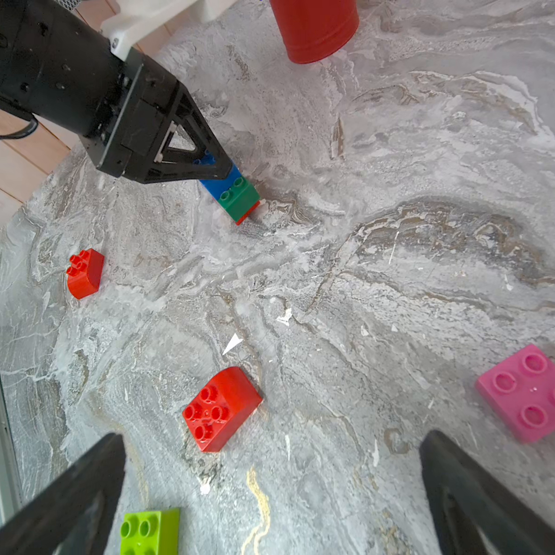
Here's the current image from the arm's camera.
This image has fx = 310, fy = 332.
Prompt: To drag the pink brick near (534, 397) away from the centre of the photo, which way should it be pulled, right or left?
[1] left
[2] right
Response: 2

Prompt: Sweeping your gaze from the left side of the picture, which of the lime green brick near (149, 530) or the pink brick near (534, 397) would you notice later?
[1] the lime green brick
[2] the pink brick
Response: 2

